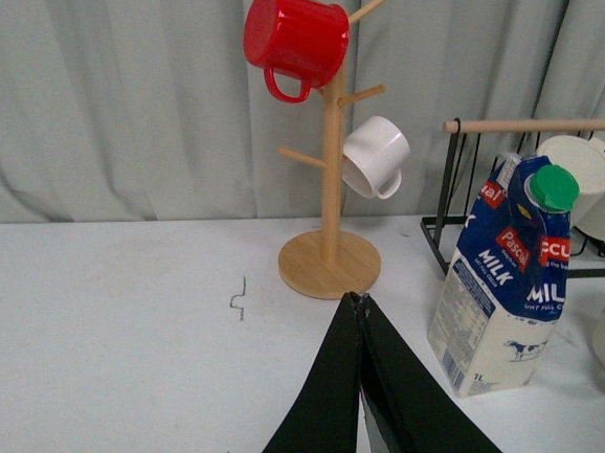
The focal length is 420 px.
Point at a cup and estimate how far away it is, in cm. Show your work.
Location: (377, 149)
Endpoints: (363, 195), (385, 118)
Apparent size = sqrt((385 - 363)^2 + (195 - 118)^2) = 80 px
Real size ≈ 9.0 cm
Depth = focal length * real size / apparent size = 420 * 9.0 / 80 = 47.2 cm
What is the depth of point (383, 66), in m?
0.468
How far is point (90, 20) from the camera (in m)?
0.439
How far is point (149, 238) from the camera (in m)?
0.577
